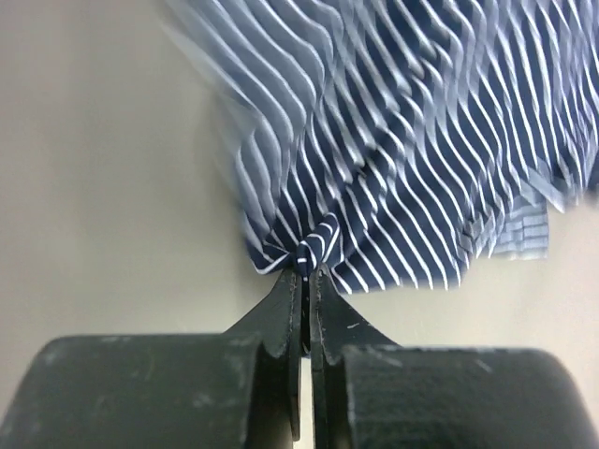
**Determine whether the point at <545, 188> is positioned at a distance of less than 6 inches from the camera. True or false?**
false

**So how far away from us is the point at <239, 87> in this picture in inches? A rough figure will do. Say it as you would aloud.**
five inches

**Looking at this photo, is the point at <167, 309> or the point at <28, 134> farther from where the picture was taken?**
the point at <167, 309>

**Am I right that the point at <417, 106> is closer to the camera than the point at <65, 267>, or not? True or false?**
false

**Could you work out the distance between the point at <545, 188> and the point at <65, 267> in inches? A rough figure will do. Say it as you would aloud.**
nine inches

